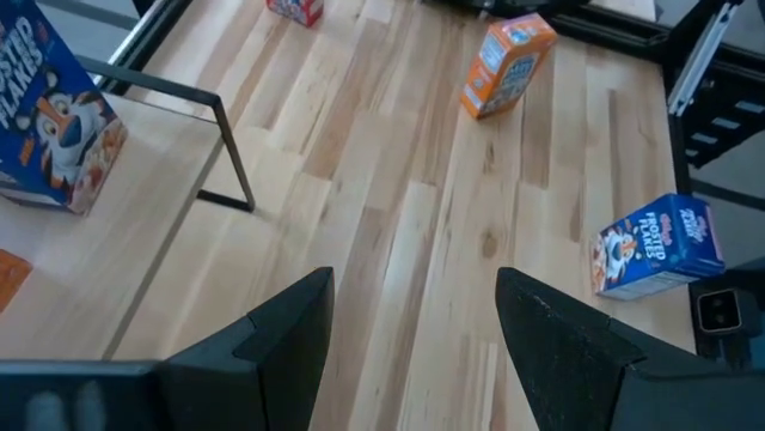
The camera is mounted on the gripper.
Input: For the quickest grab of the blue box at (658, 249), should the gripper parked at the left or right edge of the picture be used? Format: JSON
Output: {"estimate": "right"}
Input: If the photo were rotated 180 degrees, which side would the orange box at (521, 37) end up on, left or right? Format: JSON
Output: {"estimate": "left"}
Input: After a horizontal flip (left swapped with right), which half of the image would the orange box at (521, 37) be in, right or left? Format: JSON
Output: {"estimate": "left"}
